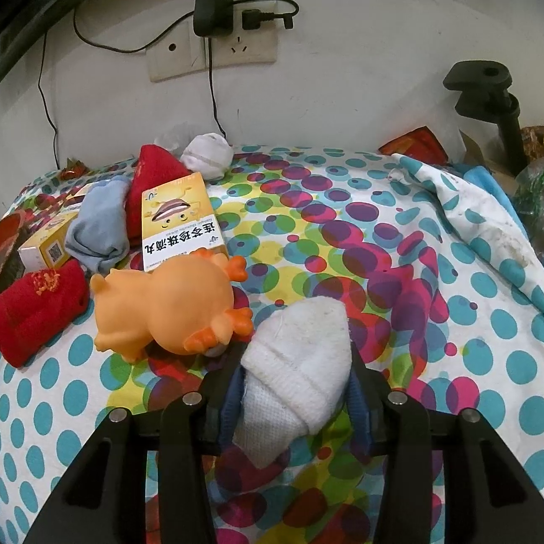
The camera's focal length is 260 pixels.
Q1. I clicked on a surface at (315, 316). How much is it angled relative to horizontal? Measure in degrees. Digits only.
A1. 9

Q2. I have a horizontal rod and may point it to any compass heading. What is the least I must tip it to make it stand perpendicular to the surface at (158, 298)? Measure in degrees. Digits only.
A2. 68

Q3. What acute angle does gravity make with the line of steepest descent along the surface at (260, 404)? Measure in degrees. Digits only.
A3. 59

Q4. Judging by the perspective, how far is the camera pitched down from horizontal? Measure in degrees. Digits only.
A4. 48

